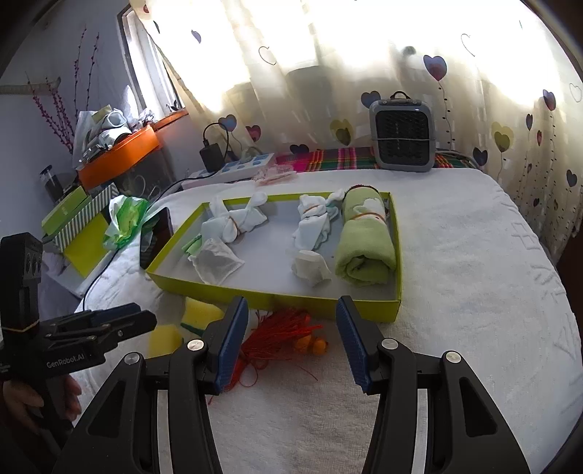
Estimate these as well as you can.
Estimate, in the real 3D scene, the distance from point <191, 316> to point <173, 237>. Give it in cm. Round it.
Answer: It's about 15 cm.
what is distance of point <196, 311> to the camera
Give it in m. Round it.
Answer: Point <196, 311> sits about 0.17 m away.
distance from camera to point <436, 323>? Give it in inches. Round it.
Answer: Roughly 6 in from the viewpoint.
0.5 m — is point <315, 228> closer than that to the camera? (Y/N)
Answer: Y
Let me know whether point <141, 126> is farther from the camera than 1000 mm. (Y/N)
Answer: N
